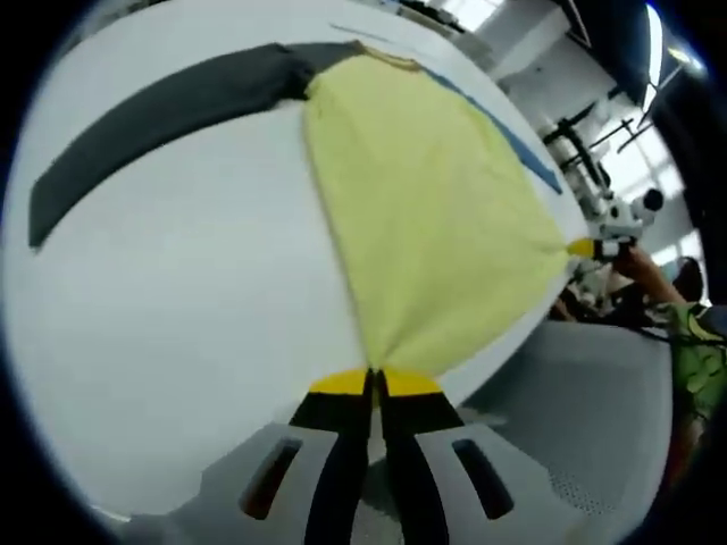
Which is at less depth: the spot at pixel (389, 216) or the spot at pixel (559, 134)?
the spot at pixel (389, 216)
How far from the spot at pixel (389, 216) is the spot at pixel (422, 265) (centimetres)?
approx. 3.9cm
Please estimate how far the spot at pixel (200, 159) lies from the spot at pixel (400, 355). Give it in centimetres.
approx. 17.2cm
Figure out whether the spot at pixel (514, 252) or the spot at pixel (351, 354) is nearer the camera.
the spot at pixel (351, 354)
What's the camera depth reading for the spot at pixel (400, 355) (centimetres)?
approx. 12.8cm
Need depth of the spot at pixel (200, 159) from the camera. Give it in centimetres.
approx. 11.3cm
